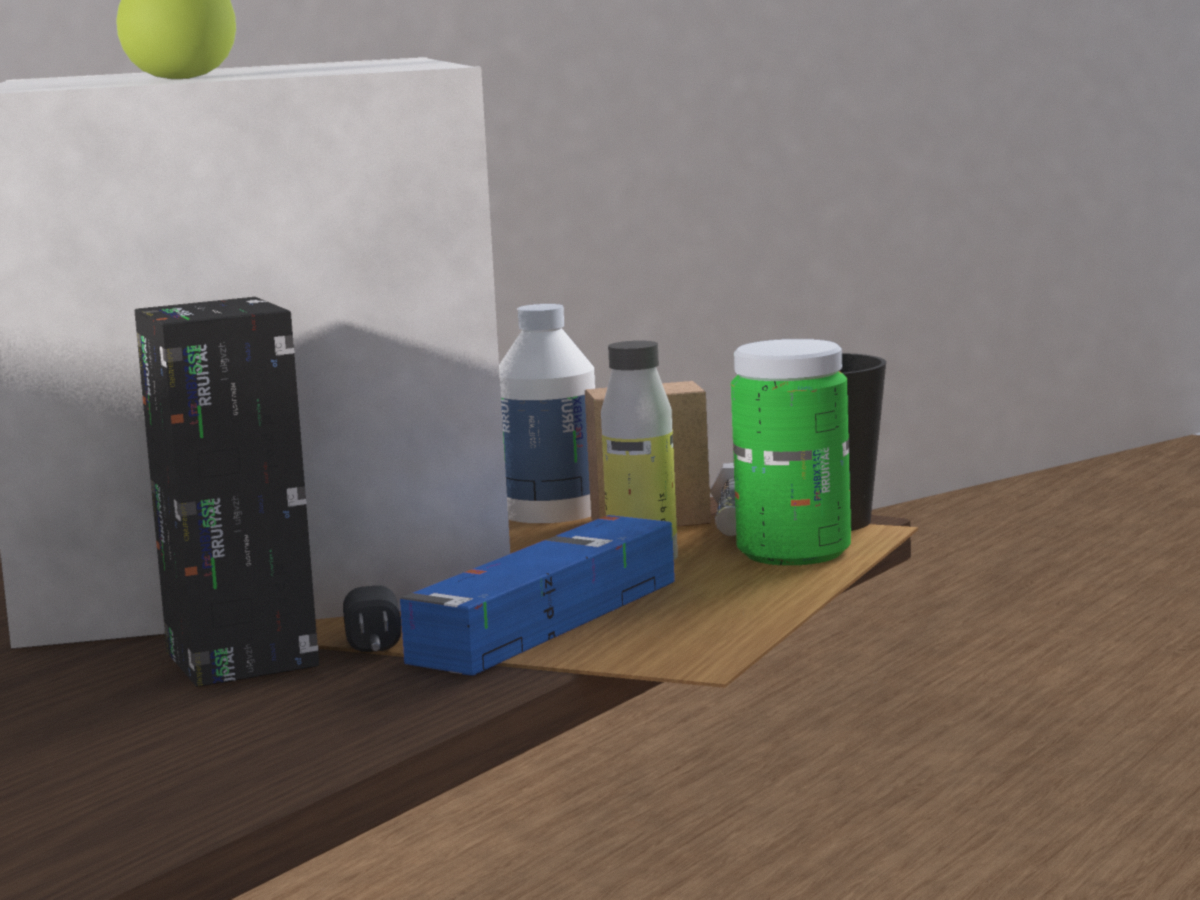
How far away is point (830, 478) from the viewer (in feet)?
4.149

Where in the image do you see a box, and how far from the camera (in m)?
(535, 594), 1.135 m

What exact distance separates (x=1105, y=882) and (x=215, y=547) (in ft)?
7.007

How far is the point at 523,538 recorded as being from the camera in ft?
4.503

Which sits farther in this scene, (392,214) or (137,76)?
(137,76)

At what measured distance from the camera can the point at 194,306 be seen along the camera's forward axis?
1118 mm

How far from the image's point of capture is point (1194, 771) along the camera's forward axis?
3.347 m

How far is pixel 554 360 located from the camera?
1.396 metres

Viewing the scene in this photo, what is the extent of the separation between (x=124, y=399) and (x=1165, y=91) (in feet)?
15.650

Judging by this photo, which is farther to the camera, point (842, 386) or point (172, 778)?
point (842, 386)

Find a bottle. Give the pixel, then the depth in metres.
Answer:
(638, 437), 1.274 metres

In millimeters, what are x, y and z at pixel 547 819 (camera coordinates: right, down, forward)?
(-80, 565, 3284)

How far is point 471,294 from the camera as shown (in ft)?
3.912

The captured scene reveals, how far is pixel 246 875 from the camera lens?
910mm

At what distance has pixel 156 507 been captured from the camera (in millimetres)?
1135

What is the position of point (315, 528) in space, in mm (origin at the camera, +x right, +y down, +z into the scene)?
(-159, 44, 1203)

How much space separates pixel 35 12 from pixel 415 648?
2.949 m

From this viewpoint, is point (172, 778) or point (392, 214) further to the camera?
point (392, 214)

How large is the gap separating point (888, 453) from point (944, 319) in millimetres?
356
